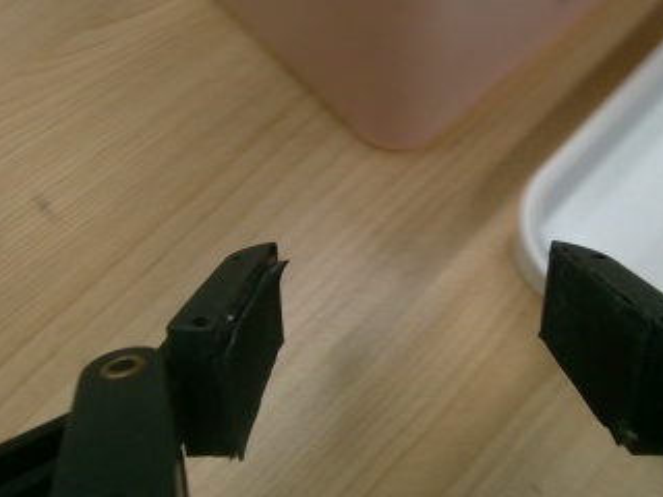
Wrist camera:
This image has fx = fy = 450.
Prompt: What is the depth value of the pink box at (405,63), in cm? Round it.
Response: 14 cm.

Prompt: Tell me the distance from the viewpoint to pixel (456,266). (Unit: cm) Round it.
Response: 17 cm.

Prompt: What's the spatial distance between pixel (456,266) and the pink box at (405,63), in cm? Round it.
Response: 7 cm.

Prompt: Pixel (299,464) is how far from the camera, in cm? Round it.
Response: 15 cm.

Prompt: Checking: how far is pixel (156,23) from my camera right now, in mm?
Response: 214 mm.

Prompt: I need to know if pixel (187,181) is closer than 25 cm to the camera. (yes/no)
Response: Yes.

